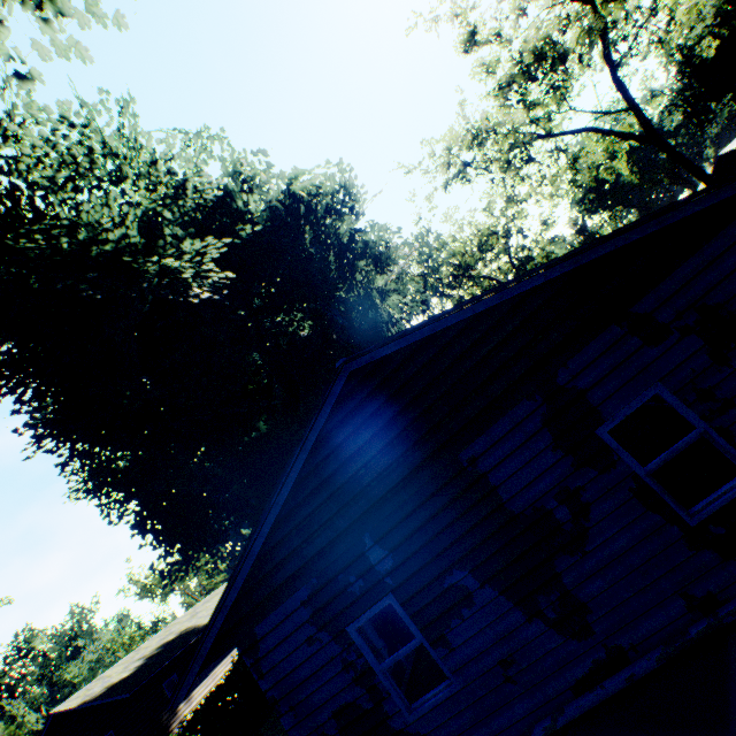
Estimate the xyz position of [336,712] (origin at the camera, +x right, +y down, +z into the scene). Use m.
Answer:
(-0.52, 5.68, 6.07)

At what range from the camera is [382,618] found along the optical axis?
9.97 m

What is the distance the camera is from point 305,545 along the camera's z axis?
21.0 ft

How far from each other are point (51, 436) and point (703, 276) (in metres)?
25.3

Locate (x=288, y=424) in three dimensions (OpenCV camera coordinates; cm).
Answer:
(-476, 339, 2194)

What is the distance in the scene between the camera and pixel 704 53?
42.0 meters

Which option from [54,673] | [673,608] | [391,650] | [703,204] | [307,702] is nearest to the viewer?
[703,204]

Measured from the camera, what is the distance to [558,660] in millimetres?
5133

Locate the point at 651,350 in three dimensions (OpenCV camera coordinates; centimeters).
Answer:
(385, -24, 500)

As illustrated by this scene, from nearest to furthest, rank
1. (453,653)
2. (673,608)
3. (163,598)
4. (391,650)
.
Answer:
(673,608)
(453,653)
(391,650)
(163,598)

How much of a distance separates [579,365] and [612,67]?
1139 inches

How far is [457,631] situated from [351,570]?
182 centimetres

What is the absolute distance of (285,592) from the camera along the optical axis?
6465 millimetres

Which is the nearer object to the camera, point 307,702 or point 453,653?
point 453,653

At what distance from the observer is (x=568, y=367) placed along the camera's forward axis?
5297 mm

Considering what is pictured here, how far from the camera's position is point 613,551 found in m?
5.00

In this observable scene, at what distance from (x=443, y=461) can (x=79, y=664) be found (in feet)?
338

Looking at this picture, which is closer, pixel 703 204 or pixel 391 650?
pixel 703 204

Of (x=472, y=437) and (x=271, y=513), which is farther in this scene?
(x=271, y=513)

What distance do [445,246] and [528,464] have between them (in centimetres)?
2486

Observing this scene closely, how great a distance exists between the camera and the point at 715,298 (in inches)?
189

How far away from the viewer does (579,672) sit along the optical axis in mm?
5051

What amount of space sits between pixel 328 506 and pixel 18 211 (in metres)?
16.4
